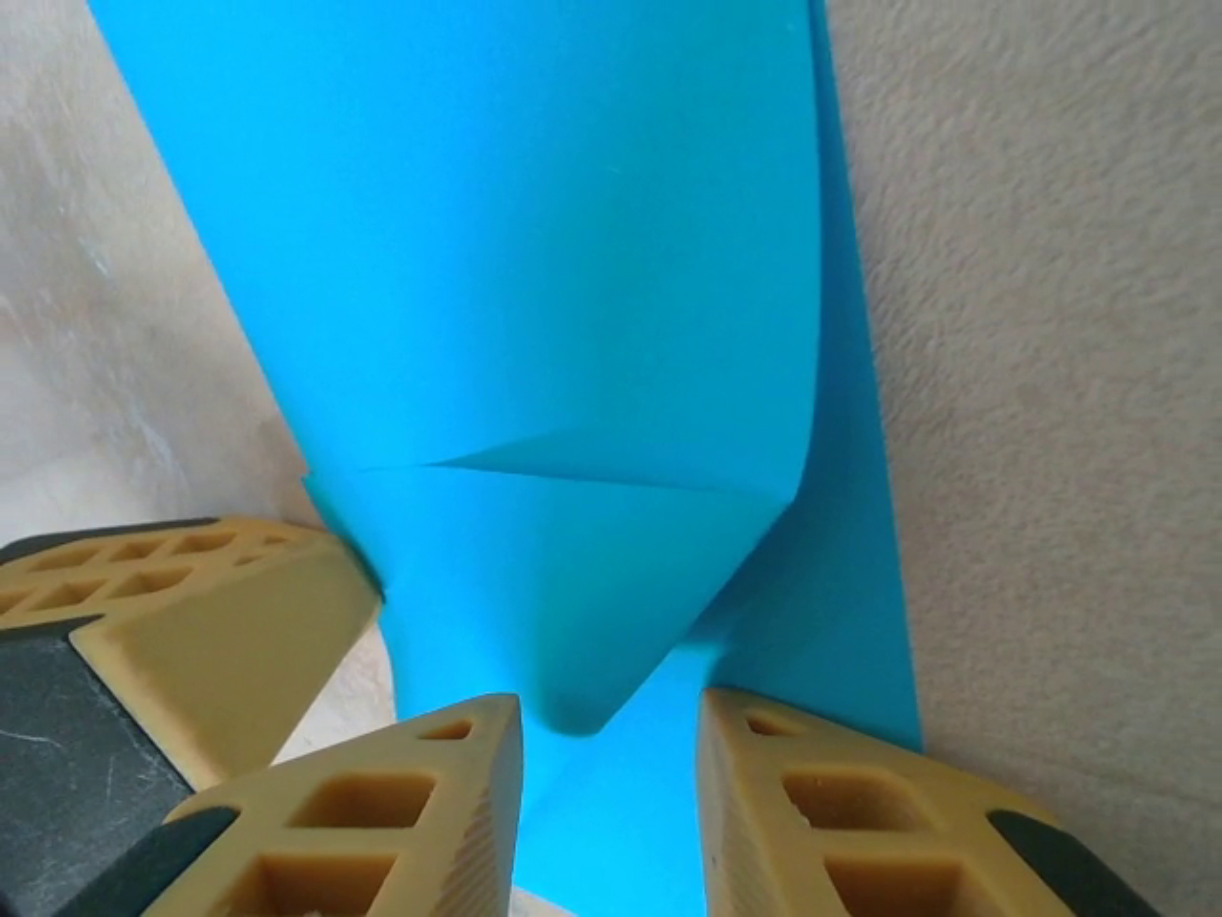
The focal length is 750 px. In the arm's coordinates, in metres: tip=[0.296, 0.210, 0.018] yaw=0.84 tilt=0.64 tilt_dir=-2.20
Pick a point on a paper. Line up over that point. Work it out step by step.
Paper: at (552, 285)
Going straight down, the gripper lands at: (639, 695)
Gap right in the image ≈ -0.012 m
Gap up in the image ≈ 0.052 m
Image right, in the arm's axes = (cos(yaw), sin(yaw)) = (cos(0.84), sin(0.84)) = (0.667, 0.745)
Image up, in the arm's axes = (-sin(yaw), cos(yaw)) = (-0.745, 0.667)
Move = gap right × image right + gap up × image up = -0.012 × (0.667, 0.745) + 0.052 × (-0.745, 0.667) = (-0.047, 0.026) m
Target = tip + move = (0.296, 0.210) + (-0.047, 0.026) = (0.249, 0.236) m
Length of the move = √((-0.047)² + 0.026²) = 0.054 m
Lined up already (within 0.02 m)? 0.054 ≥ 0.02, so no
